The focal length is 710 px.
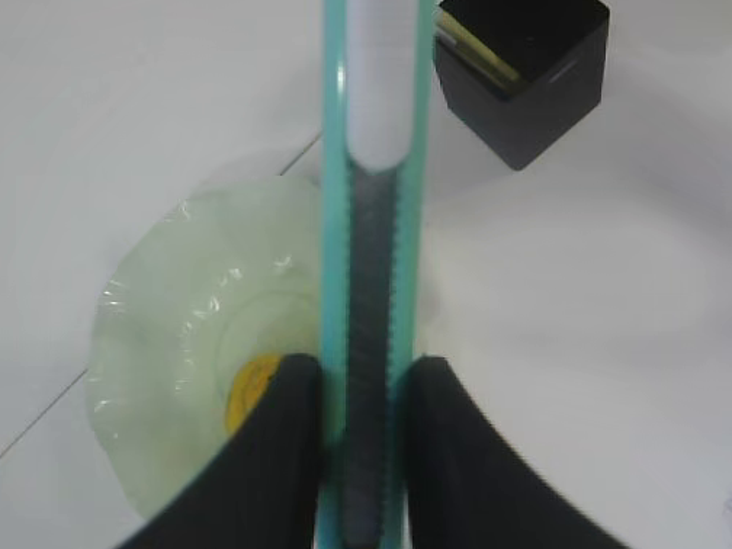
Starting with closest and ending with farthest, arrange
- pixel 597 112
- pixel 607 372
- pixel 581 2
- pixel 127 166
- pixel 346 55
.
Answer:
pixel 346 55, pixel 581 2, pixel 607 372, pixel 597 112, pixel 127 166

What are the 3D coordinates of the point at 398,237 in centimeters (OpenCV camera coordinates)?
(0.5, -0.5, 10.0)

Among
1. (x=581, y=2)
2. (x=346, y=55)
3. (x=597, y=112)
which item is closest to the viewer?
(x=346, y=55)

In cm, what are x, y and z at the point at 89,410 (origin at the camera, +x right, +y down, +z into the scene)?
(-17.2, 8.4, 45.0)

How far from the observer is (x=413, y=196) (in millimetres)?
99

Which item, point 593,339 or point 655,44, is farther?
point 655,44

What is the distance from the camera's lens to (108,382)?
0.457 meters

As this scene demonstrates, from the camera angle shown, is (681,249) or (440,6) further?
(681,249)

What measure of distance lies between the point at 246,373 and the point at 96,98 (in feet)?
0.979

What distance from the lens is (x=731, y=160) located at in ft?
1.448

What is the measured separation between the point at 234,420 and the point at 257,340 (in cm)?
8.3

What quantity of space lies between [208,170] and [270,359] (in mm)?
184

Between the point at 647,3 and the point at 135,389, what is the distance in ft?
1.395

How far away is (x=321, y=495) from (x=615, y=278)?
1.211ft

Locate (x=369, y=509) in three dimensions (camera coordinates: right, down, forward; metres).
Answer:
(0.000, 0.035, 0.111)

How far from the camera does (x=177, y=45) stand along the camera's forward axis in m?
0.570

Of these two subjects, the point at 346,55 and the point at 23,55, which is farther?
the point at 23,55

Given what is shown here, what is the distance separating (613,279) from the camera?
442mm

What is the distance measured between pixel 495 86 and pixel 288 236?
0.567 feet

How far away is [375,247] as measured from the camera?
0.100 meters

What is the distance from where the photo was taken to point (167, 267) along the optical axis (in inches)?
18.71

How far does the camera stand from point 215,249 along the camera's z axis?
18.98 inches

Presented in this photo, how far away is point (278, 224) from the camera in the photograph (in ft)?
1.547
